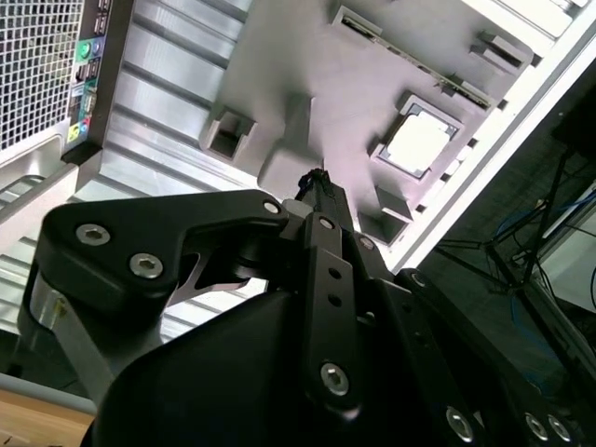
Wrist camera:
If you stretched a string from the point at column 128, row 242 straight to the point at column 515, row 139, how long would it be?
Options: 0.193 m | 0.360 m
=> 0.360 m
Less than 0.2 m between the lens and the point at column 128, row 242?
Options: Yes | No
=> Yes
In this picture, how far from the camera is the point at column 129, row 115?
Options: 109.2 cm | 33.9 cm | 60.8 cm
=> 33.9 cm
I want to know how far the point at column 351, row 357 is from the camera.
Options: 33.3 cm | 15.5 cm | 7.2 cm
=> 7.2 cm
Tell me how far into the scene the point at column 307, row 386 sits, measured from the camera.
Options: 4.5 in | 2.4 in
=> 2.4 in
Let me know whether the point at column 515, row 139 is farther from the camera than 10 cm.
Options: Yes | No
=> Yes
